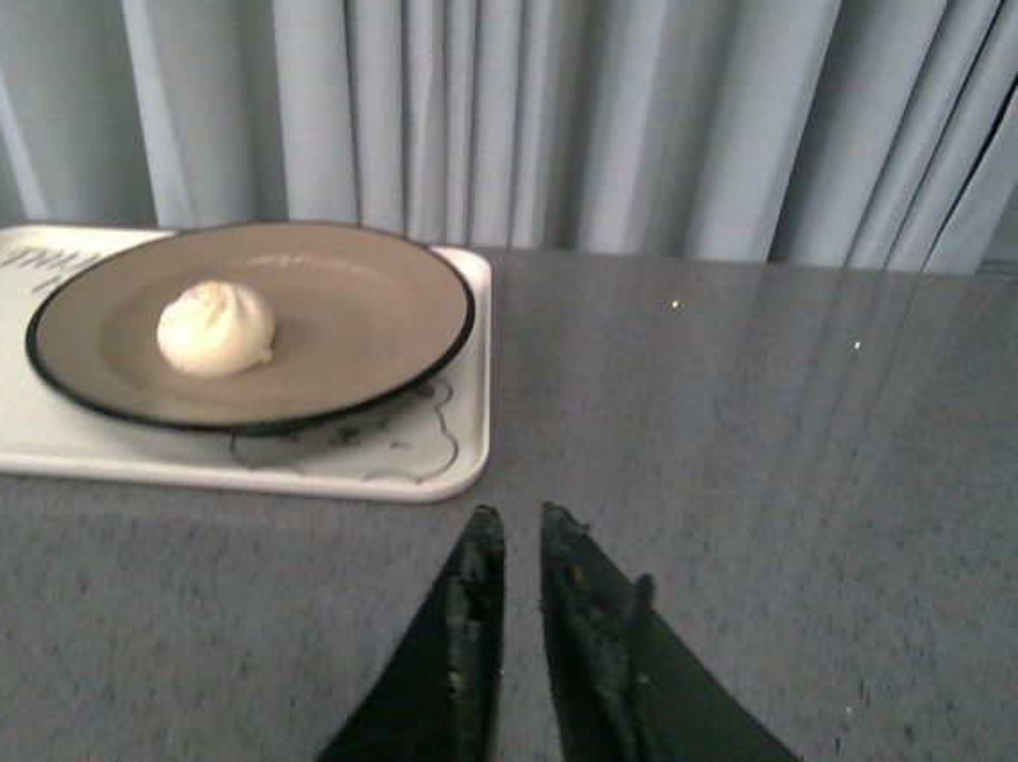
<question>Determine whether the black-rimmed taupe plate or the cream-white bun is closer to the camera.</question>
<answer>cream-white bun</answer>
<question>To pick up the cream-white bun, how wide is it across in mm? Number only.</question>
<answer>58</answer>
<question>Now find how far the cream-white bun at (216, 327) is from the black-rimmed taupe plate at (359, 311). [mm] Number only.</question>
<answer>102</answer>
